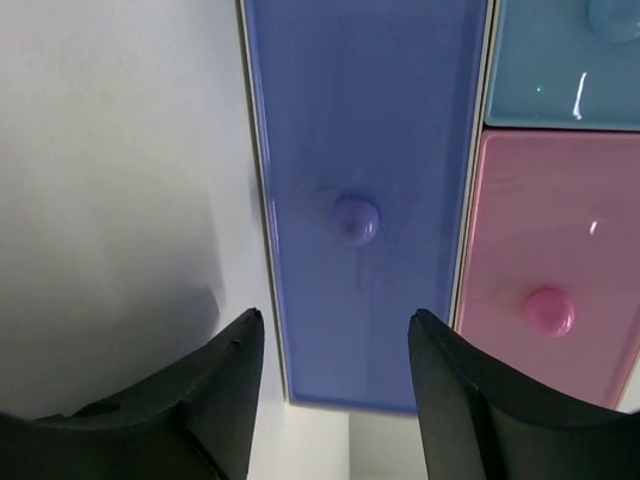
Operator: How far is the surface at (173,305) from where the picture was taken in inches?
Robot: 4.8 inches.
Operator: Compared to the light-blue drawer seen at (598,66), how much farther from the lens is the pink drawer seen at (574,258) in inches?
Robot: 1.3 inches.
Operator: The surface at (370,311) vs the wide periwinkle-blue drawer seen at (365,102), which is nearer the lens?
Robot: The wide periwinkle-blue drawer seen at (365,102).
Operator: Going by depth from the camera, is the surface at (57,274) the nearer one relative to the surface at (570,283)? Answer yes or no.
Robot: Yes.
